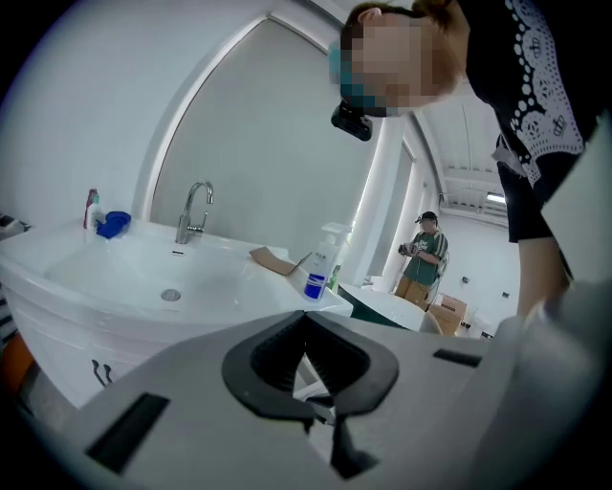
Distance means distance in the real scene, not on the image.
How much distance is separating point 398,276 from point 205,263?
2665mm

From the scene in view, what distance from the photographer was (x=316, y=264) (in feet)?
1.389

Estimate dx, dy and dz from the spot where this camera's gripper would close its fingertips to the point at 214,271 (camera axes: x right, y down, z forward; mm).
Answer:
(-317, 50, 340)

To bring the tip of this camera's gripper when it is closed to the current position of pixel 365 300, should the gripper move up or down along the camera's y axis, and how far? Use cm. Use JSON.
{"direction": "down", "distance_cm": 32.1}

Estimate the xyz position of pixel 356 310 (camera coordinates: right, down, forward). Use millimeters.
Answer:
(334, 443, 844)

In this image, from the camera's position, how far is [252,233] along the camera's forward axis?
89.9cm

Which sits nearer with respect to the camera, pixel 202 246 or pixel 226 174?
pixel 202 246

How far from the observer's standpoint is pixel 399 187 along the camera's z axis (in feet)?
6.045

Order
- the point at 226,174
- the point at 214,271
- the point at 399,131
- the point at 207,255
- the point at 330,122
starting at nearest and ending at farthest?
the point at 214,271
the point at 207,255
the point at 226,174
the point at 330,122
the point at 399,131

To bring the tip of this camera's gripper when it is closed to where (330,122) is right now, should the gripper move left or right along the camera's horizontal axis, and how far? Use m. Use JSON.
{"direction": "right", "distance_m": 0.208}

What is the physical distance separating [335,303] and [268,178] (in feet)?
2.642

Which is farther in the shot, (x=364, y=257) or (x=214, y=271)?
(x=364, y=257)

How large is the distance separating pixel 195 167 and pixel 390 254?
2.605 m

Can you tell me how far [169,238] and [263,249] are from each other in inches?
16.50

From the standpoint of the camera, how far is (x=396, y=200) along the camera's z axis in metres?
1.870

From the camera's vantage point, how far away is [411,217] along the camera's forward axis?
7.145ft

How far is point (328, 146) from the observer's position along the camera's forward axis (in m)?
1.032

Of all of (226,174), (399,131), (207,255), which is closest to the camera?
(207,255)

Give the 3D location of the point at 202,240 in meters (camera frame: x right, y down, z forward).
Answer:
(-0.442, -0.003, 0.554)

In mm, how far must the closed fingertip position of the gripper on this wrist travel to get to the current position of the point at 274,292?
339

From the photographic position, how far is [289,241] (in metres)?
1.071

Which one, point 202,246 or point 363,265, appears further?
point 363,265

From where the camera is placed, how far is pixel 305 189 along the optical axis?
102.9 cm

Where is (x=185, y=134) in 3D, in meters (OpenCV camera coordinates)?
(-0.622, -0.565, 0.526)

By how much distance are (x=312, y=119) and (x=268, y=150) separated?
17.96 inches

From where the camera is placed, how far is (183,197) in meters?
0.618

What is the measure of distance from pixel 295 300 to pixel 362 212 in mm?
1283
